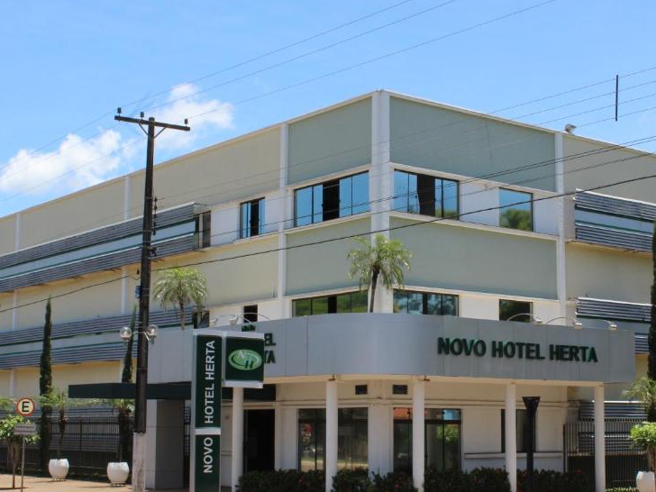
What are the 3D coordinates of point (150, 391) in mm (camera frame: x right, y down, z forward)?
(-5990, 4908, 34032)

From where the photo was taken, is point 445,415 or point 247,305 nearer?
point 445,415

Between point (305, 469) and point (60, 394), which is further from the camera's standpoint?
point (60, 394)

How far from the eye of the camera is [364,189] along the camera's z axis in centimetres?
3374

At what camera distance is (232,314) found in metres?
38.7

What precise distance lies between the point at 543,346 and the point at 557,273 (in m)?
6.73

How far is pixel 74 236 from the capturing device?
1992 inches

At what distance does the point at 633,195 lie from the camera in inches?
1585

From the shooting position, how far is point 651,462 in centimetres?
3228

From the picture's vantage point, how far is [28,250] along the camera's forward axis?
5460cm

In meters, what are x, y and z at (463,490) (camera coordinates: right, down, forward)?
(4.14, 7.48, 30.33)

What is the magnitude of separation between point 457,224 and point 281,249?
21.9 ft

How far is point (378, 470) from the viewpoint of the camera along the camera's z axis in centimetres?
3029

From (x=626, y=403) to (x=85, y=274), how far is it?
86.5 ft

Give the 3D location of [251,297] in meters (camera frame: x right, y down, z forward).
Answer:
(-2.88, 1.97, 38.18)

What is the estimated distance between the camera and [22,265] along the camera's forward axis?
55116 mm

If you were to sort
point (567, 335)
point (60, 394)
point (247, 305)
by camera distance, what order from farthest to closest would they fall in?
point (60, 394) > point (247, 305) > point (567, 335)

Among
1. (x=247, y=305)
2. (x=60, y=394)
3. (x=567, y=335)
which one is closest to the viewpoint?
(x=567, y=335)

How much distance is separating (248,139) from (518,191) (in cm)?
1077

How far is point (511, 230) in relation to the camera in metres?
35.8

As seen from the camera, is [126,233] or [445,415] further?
[126,233]

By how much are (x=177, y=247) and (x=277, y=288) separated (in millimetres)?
6958

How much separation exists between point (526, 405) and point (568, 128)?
15.0 metres
